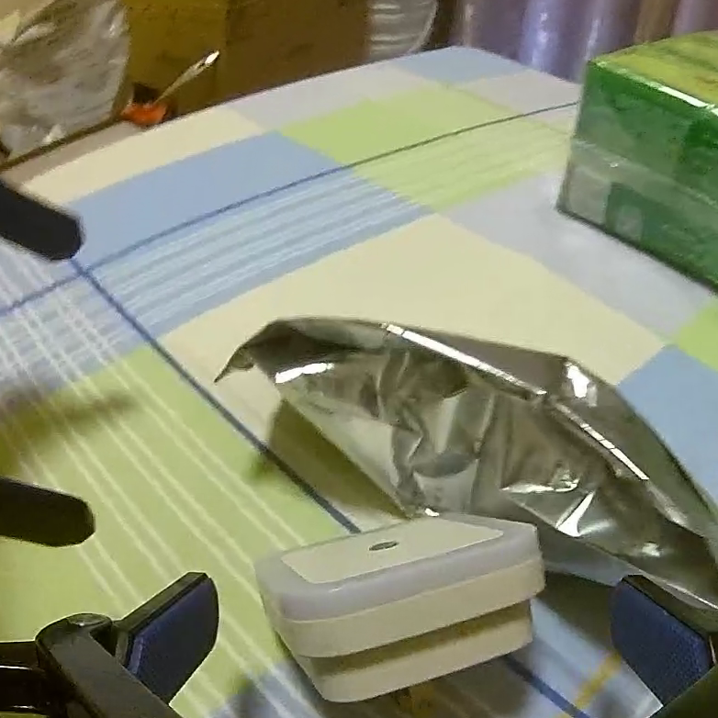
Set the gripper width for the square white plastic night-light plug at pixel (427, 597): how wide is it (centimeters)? Edge to edge, the square white plastic night-light plug at pixel (427, 597) spans 3.5 cm.
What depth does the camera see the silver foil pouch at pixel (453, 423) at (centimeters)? The distance between the lens and the silver foil pouch at pixel (453, 423) is 19.7 cm.
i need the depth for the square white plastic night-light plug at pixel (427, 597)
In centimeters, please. The distance from the camera to the square white plastic night-light plug at pixel (427, 597) is 13.1 cm.
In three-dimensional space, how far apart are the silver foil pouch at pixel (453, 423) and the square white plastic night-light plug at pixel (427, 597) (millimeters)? The silver foil pouch at pixel (453, 423) and the square white plastic night-light plug at pixel (427, 597) are 74 mm apart.
